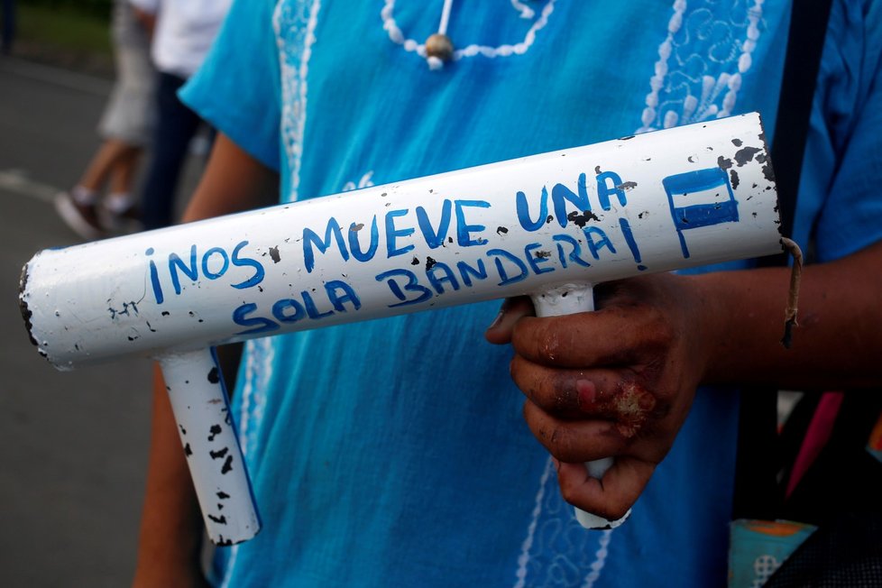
1. How distant is the white pipe weapon at (399,264) from the pipe handle at (561,307) in centimetres? Leave out the unit.
7.0
2. What's the distance to the white pipe weapon at (399,264) from the camera position in centimetres? Leave out the unit.
59.2
3. For this image, determine the depth of the pipe handle at (561,307). Answer in centimetres. Leave out the unit.
59.9
4. Quick one: depth of the spot at pixel (694,292) in centimetres? Leave out the unit.
62.5
5. Compute the depth of the spot at pixel (365,257) in camera coordinates. Answer in centimetres. Leave out the unit.
59.4
6. Checking: how far is the spot at pixel (362,407) from my camera right now in centimetres? Leave out the unit.
68.7
7. Need depth of the spot at pixel (868,74) from the camera. Answer in centimetres. Leave out the unit.
64.6
